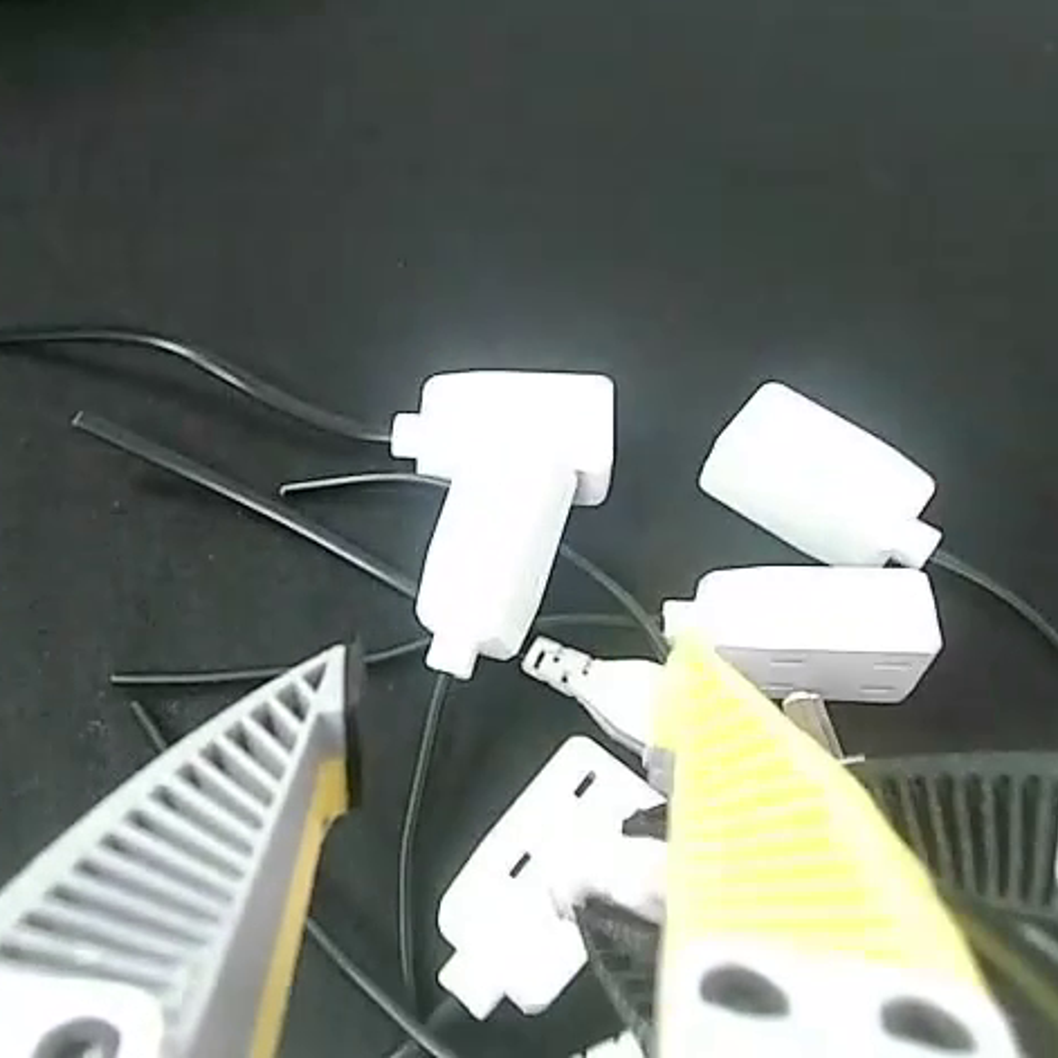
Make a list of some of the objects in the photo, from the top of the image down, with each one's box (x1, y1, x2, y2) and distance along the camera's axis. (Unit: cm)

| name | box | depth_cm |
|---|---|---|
| white power plug | [391, 371, 613, 678] | 24.5 |
| white power plug | [699, 382, 941, 568] | 24.9 |
| black cable | [72, 411, 418, 600] | 27.4 |
| black cable | [279, 472, 669, 660] | 24.4 |
| white power plug | [663, 566, 941, 703] | 22.1 |
| white power plug | [521, 636, 663, 755] | 23.0 |
| black cable | [395, 674, 452, 1009] | 23.4 |
| black cable | [128, 701, 458, 1058] | 23.3 |
| white power plug | [438, 737, 663, 1020] | 20.0 |
| black cable | [386, 995, 467, 1058] | 20.0 |

